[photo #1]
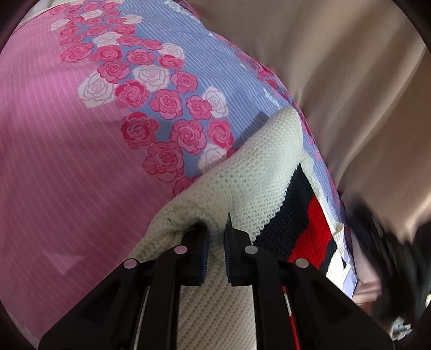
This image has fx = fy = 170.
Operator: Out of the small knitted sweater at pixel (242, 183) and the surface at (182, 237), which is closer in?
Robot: The surface at (182, 237).
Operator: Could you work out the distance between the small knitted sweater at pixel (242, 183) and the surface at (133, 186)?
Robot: ~93 mm.
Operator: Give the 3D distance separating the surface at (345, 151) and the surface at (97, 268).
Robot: ~479 mm.
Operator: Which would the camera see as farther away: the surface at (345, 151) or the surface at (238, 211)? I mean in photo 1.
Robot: The surface at (345, 151).
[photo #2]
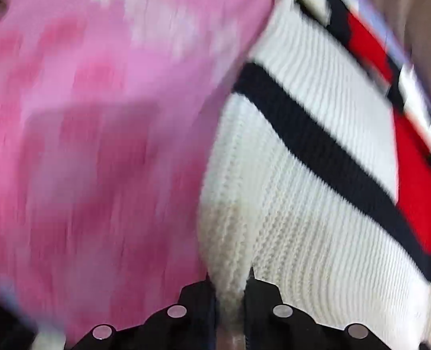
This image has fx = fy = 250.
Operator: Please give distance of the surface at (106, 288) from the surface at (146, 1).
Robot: ~239 mm.
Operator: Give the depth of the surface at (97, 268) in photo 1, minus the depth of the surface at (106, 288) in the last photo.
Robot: -51 mm.
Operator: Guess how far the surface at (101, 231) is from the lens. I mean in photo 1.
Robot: ~101 mm.
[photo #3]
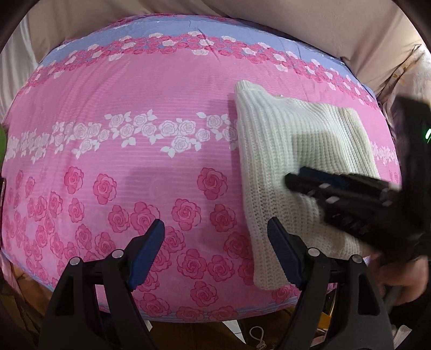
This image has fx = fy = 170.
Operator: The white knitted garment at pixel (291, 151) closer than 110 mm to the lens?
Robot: No.
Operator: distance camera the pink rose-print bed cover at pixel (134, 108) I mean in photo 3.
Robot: ~216 mm.
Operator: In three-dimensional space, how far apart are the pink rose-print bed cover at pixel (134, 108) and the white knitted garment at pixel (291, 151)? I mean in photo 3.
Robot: ~231 mm.
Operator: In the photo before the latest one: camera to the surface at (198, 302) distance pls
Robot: ~82 mm.
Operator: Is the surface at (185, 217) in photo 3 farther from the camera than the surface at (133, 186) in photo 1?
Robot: Yes.
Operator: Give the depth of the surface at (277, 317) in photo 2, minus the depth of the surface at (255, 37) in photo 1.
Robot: -181 mm.
